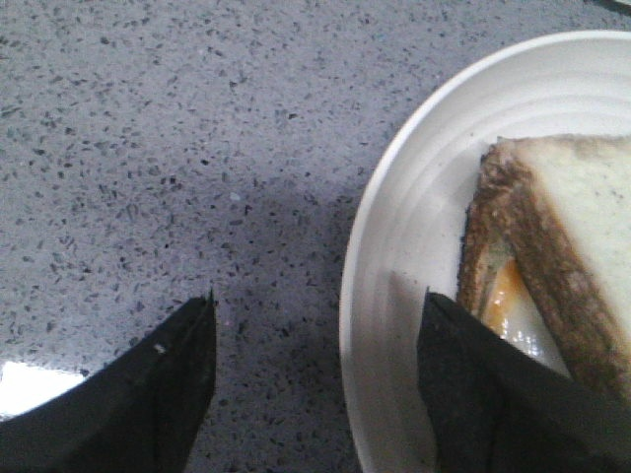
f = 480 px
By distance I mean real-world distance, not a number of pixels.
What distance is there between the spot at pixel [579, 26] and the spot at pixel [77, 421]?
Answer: 21.5 centimetres
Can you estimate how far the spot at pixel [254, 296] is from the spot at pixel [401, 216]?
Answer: 5.3 centimetres
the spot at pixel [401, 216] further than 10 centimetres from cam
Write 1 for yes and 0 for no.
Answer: 1
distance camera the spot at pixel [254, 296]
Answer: 15.2 centimetres
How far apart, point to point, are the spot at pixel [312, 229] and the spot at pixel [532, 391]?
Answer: 9.4 centimetres
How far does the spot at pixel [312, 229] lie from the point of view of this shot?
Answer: 15.9 centimetres
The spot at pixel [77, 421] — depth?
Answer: 6.6 centimetres
